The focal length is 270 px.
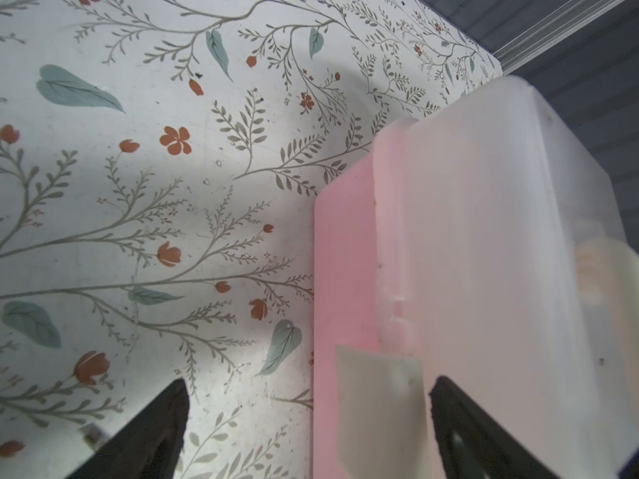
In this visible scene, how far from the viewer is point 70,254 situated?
0.112 metres

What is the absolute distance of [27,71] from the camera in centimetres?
11.5

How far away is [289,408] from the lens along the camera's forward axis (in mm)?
156

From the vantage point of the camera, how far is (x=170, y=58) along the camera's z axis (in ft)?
0.508

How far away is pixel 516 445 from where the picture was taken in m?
0.067

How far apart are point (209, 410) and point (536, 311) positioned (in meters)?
0.144

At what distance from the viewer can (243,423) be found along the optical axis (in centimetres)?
14.0

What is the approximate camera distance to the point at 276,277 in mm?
168

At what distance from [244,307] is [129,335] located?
5.5cm

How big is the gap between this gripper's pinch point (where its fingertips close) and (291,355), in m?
0.073

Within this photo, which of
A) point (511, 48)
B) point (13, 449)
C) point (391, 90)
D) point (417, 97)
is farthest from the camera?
point (511, 48)

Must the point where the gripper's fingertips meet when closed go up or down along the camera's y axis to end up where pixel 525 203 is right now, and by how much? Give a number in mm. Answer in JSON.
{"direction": "up", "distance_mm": 62}

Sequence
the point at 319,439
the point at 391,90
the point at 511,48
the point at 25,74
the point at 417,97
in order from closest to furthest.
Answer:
1. the point at 25,74
2. the point at 319,439
3. the point at 391,90
4. the point at 417,97
5. the point at 511,48

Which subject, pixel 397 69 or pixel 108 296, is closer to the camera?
pixel 108 296

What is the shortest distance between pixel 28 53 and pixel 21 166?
0.051 meters

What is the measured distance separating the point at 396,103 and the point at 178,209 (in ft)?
0.813

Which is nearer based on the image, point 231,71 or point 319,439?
point 319,439

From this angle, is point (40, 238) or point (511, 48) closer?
point (40, 238)

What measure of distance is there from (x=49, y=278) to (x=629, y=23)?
2.605 ft

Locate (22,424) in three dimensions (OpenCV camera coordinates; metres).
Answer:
(-0.110, 0.064, 0.095)

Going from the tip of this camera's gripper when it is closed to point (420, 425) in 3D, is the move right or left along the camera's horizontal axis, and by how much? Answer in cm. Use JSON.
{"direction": "right", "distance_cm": 4.1}

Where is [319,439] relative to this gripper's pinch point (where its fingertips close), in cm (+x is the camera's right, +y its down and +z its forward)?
(0.4, 5.7, 6.1)

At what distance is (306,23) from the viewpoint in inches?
9.07

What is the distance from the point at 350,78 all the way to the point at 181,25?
0.479ft

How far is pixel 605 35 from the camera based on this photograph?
483 mm

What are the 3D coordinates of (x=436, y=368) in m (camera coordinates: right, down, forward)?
(0.044, 0.046, 0.104)

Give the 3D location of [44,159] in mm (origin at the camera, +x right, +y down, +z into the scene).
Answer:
(-120, -33, 113)
